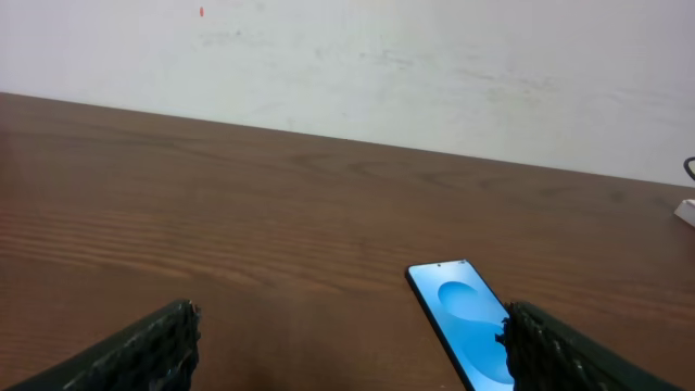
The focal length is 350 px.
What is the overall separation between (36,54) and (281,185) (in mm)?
453

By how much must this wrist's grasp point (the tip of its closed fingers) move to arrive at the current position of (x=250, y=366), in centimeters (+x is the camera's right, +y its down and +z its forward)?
(-6.9, 8.6, 15.0)

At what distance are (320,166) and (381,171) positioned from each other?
0.092m

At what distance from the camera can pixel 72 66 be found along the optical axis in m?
0.549

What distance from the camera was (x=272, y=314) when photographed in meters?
0.286

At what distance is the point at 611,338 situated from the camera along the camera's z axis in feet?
1.056

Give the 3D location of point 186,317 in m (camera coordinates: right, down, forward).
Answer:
(-0.043, 0.032, 0.091)

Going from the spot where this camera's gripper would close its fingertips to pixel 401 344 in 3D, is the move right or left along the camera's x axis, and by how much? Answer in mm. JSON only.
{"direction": "right", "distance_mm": 41}

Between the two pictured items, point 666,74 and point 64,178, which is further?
point 666,74

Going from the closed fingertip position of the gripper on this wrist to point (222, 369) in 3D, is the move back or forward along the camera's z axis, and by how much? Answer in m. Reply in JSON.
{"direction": "forward", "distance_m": 0.145}

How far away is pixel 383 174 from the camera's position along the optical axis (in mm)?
530

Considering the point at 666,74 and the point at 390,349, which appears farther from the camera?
the point at 666,74

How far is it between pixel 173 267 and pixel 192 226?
0.198ft

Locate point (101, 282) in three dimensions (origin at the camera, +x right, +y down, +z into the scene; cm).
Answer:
(-20.3, 7.1, 28.5)

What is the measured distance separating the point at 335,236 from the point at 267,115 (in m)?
0.303

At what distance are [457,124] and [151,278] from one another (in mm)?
514

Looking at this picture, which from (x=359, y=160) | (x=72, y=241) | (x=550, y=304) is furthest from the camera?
(x=359, y=160)

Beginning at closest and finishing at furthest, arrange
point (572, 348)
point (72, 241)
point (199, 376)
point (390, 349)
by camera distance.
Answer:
point (572, 348) < point (199, 376) < point (390, 349) < point (72, 241)

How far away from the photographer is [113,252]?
1.029 feet

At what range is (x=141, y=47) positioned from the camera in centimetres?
53.9

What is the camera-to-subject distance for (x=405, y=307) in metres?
0.315

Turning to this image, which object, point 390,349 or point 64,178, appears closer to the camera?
point 390,349

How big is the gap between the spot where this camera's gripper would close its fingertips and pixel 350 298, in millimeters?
225

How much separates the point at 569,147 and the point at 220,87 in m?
0.622

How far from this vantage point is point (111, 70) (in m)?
0.554

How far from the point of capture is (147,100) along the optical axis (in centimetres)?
57.8

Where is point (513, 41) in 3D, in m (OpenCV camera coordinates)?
(0.254, -0.241, 0.549)
